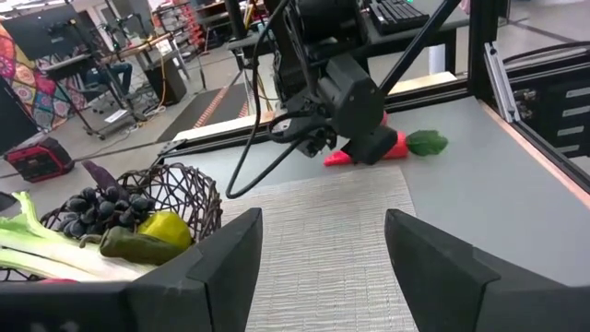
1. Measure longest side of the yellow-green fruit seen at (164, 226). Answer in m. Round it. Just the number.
0.06
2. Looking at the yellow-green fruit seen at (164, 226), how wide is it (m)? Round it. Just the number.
0.04
